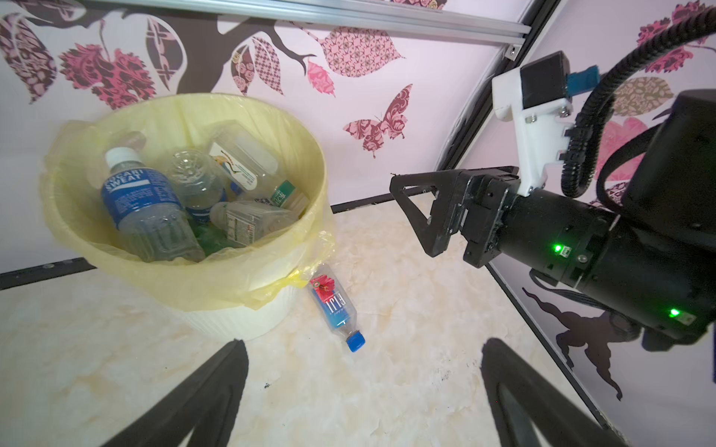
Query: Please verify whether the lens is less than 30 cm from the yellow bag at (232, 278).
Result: yes
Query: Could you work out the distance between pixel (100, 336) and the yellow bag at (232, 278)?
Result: 39.4 cm
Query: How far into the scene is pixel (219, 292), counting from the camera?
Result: 20.8 cm
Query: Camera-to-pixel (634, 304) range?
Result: 14.8 cm
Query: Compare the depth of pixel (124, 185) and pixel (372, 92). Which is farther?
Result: pixel (372, 92)
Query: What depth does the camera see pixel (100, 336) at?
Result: 40.2 cm
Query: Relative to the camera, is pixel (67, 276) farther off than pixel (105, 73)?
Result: yes
